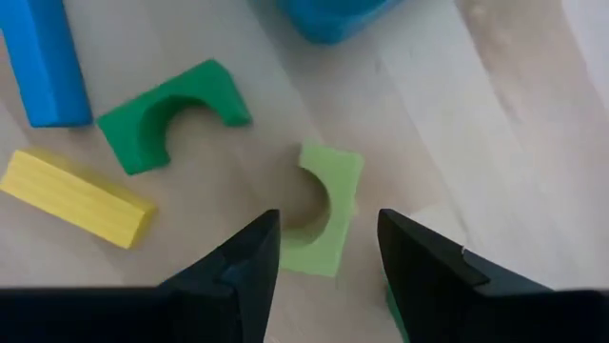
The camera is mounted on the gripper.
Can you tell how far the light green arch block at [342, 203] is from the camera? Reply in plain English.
The camera depth at the light green arch block at [342, 203] is 14.5 centimetres.

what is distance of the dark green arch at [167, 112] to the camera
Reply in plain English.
The dark green arch at [167, 112] has a depth from the camera of 15.8 centimetres.

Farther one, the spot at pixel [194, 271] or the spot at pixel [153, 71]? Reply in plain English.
Ranking the spot at pixel [194, 271] and the spot at pixel [153, 71] by depth, the farther comes out as the spot at pixel [153, 71].

